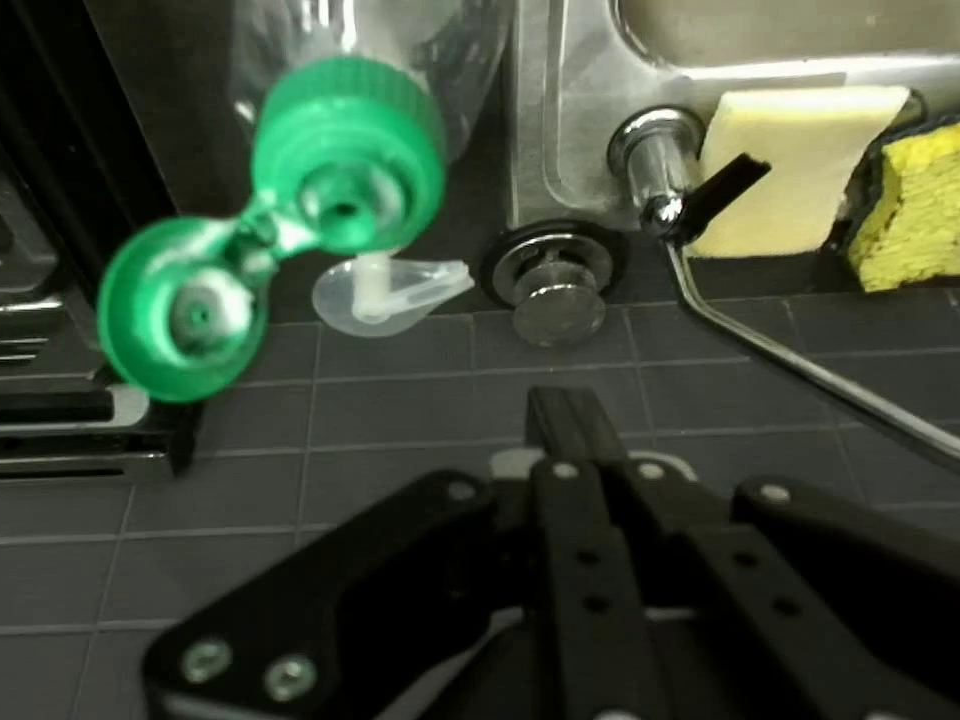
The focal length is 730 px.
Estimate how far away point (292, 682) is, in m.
0.086
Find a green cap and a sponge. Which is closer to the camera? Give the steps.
Green cap: pixel (346, 161), depth: about 10.8 cm
Sponge: pixel (946, 166), depth: about 35.2 cm
Compare the depths: 10.8 < 35.2
Closer to the camera: green cap
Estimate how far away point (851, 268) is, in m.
0.436
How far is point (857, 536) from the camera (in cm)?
10.8
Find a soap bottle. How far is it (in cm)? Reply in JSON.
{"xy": [359, 73], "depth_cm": 10.8}
